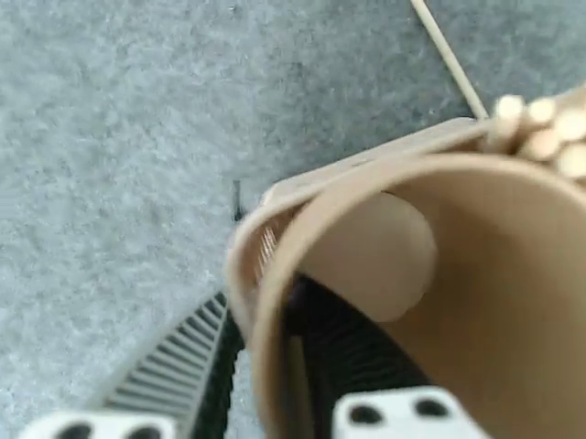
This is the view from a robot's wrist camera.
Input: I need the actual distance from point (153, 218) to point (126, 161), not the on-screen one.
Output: 3.8 cm
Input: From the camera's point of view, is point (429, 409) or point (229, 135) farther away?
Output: point (229, 135)
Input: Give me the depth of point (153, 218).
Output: 25.8 cm
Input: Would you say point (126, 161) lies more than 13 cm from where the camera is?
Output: yes
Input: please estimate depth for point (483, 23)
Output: 24.4 cm
